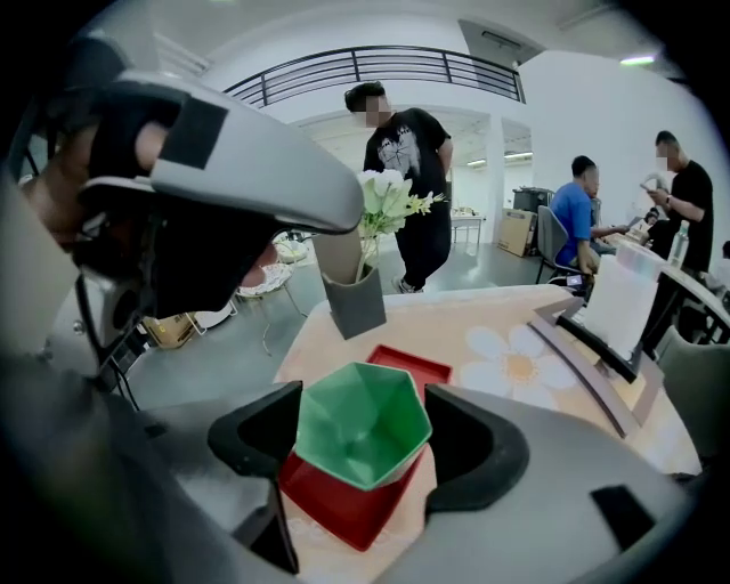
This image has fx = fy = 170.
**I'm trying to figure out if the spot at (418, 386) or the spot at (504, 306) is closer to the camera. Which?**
the spot at (418, 386)

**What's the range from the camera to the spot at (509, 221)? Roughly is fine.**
206 cm

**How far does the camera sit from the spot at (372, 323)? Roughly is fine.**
28 cm

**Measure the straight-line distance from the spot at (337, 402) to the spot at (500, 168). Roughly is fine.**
362 cm

